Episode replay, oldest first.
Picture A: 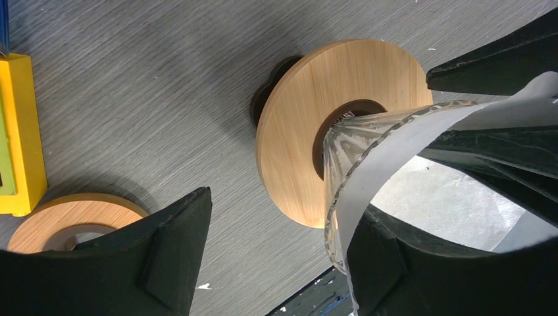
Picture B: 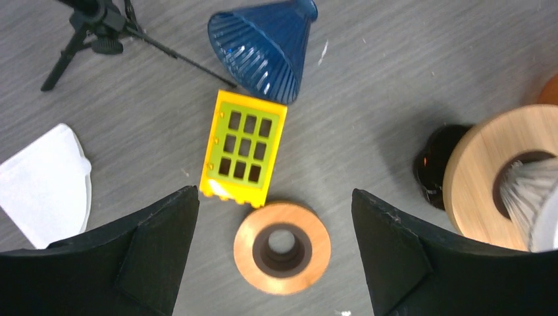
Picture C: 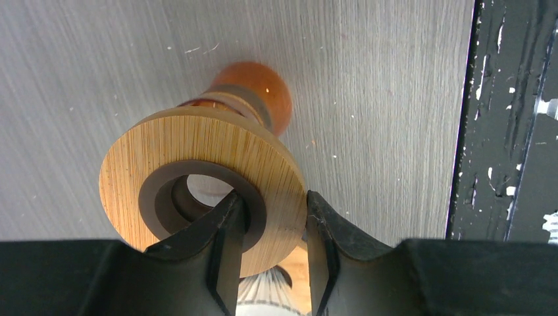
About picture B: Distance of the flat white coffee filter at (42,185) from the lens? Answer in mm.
295 mm
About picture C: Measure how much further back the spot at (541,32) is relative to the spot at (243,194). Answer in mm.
118 mm
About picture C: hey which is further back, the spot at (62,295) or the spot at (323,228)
the spot at (323,228)
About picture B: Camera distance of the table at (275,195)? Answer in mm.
305 mm
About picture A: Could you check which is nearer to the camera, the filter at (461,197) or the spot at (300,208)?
the filter at (461,197)
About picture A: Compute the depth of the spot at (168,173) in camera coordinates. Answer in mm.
238 mm
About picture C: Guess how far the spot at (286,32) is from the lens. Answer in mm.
275 mm
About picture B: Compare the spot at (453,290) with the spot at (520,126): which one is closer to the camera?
the spot at (453,290)
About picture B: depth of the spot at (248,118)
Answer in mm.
259 mm
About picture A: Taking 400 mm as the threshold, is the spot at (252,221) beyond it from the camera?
no
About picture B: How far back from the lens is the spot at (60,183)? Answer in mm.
294 mm
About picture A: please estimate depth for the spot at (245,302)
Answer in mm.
334 mm
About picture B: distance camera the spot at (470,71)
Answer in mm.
286 mm
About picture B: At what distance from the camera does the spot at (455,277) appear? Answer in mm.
63 mm
